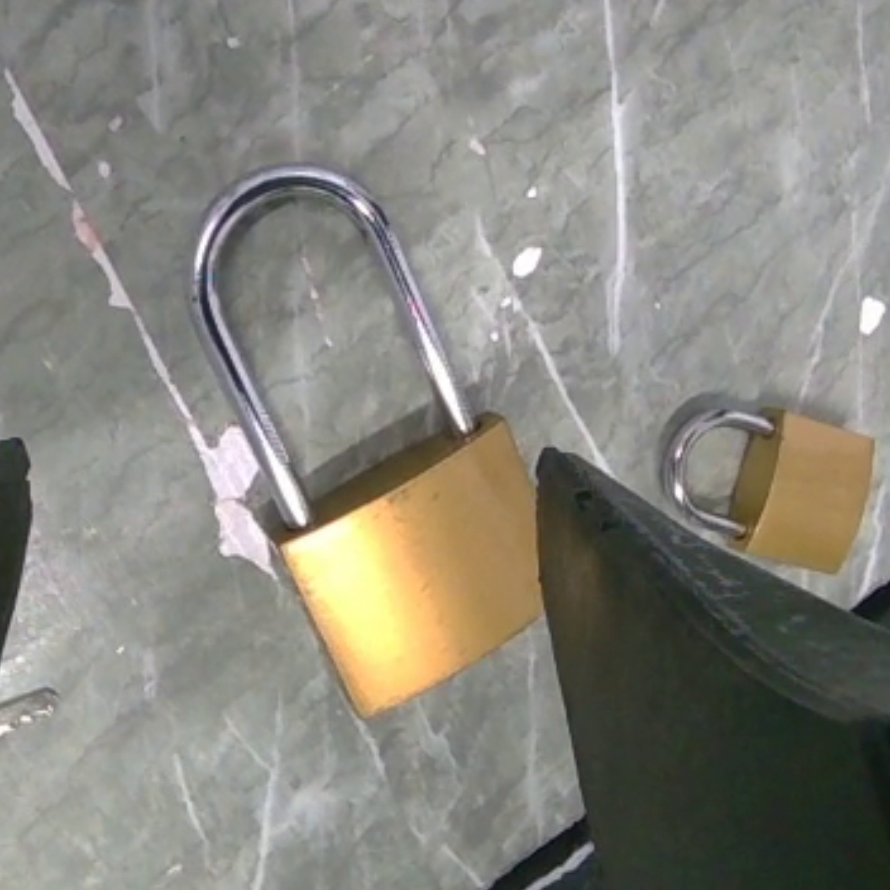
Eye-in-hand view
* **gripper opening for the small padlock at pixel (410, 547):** 4.4 cm.
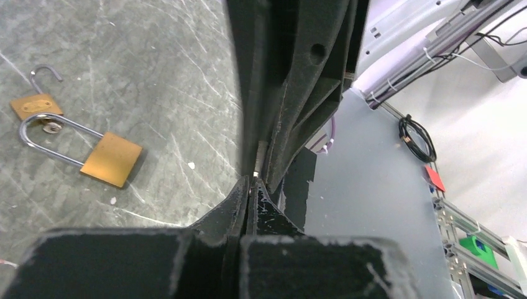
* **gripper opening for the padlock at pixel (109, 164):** 4.7 cm.
